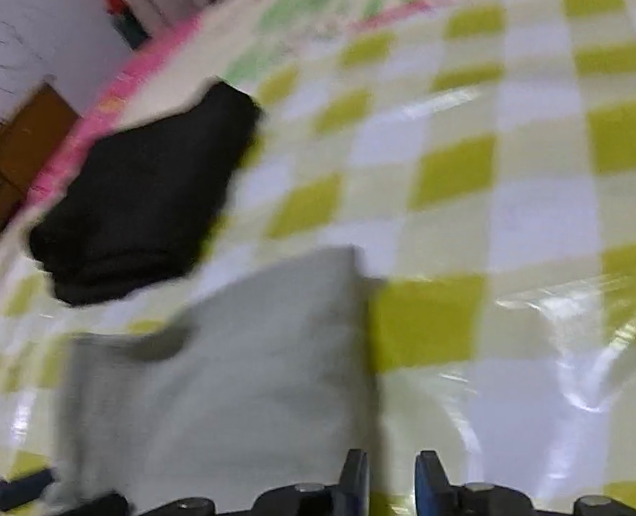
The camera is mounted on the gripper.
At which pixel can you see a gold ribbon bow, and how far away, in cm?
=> no gold ribbon bow in this image
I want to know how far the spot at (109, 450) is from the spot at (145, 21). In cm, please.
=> 245.4 cm
